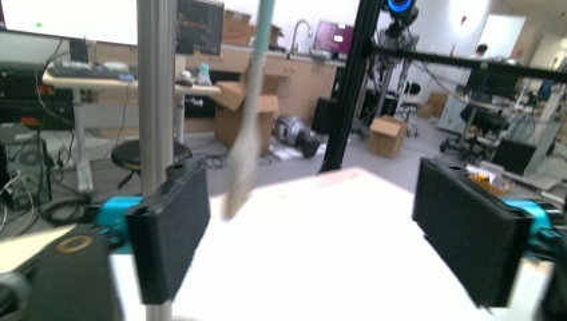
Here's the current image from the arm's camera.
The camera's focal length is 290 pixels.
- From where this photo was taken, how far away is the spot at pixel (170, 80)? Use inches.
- Approximately 6.3 in
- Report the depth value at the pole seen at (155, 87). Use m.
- Approximately 0.155 m
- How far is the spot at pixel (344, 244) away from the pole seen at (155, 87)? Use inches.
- Approximately 16.5 in
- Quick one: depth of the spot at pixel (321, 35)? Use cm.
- Approximately 364.8 cm
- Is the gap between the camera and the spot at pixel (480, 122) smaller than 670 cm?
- Yep
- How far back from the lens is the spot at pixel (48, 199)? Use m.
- Approximately 1.476 m
